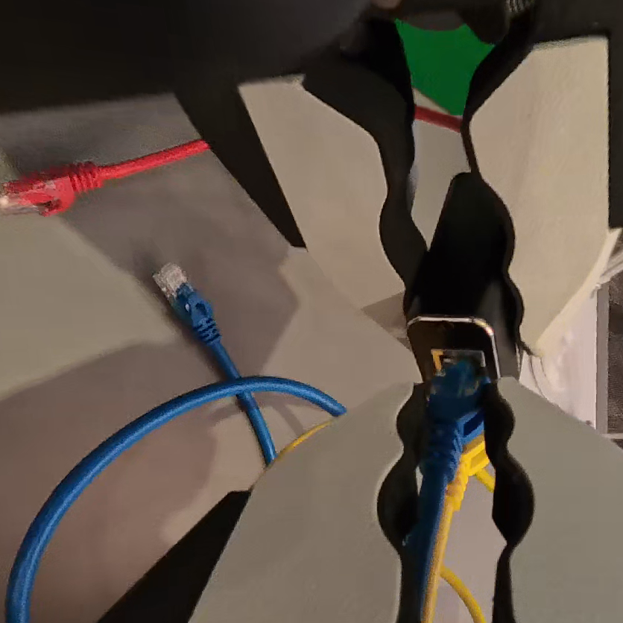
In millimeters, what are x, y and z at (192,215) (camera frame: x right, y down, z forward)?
(-53, -42, 330)

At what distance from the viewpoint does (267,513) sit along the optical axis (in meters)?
0.092

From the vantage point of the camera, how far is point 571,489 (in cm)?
8.5

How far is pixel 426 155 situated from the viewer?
1.458ft

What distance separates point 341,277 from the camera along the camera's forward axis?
0.158 metres

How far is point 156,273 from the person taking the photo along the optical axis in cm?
31.3

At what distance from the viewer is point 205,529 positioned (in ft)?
0.299

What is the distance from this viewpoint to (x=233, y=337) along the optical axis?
0.332m

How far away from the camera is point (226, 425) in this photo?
320 mm

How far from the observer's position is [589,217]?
0.410 ft
